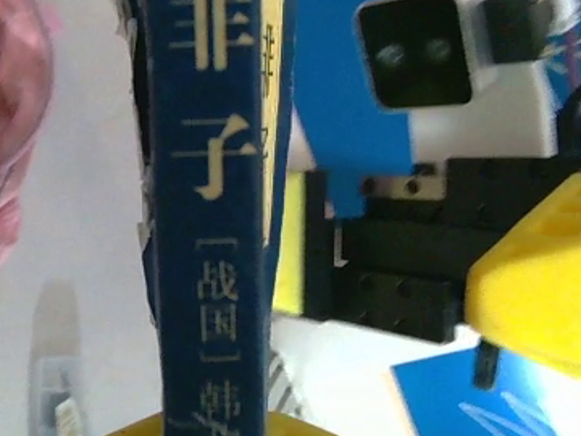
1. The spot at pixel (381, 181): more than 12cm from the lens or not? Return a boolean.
True
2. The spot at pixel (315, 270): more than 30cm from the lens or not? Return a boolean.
False
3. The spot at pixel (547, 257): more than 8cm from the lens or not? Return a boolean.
True
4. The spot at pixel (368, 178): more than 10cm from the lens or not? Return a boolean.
True
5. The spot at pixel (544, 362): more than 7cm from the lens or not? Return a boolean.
True
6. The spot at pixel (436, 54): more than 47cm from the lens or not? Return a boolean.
False
